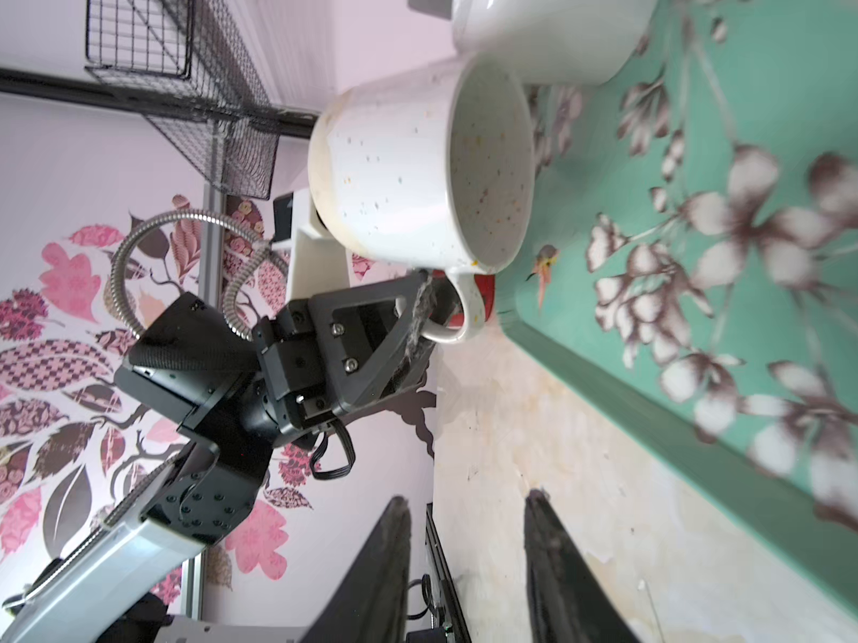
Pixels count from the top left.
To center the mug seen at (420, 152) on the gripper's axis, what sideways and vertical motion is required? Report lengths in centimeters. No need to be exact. Go 2 cm to the left and 8 cm up.
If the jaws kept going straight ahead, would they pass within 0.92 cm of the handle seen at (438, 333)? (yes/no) No
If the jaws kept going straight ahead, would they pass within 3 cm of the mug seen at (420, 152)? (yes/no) No
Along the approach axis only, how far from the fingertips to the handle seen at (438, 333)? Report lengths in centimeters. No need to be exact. That'd be 11 cm.
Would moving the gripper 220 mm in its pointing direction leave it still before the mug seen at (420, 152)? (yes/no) No
